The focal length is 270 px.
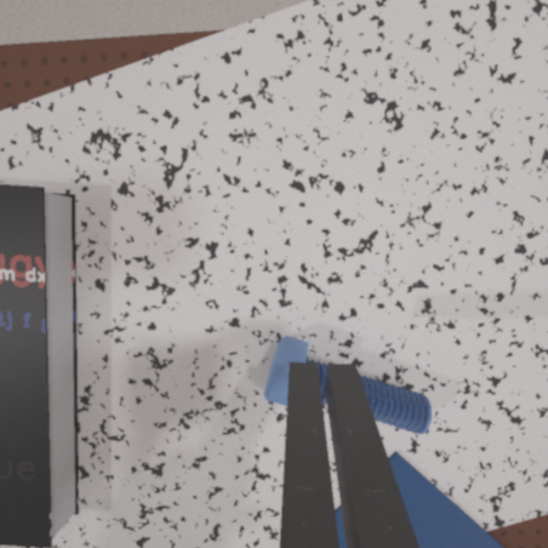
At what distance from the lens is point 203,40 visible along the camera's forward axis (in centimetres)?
14.5

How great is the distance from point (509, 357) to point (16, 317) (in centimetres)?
26.2

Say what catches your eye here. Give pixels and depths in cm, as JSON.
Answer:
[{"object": "bolt", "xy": [380, 394], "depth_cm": 13.2}]

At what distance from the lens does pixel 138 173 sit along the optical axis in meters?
0.15

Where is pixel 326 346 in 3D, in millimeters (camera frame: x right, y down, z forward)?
(31, 42, 154)

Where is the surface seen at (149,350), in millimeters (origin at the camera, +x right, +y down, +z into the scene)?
(-70, 45, 163)

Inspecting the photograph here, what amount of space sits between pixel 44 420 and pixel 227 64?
0.21 m

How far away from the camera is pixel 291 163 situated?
0.481 ft

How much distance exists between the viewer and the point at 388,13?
13.6 cm

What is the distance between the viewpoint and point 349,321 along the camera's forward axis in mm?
152

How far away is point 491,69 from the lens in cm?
13.4

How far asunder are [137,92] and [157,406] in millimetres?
173

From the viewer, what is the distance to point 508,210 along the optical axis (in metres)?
0.14

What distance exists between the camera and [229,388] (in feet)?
0.53

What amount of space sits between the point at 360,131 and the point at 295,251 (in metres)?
0.07
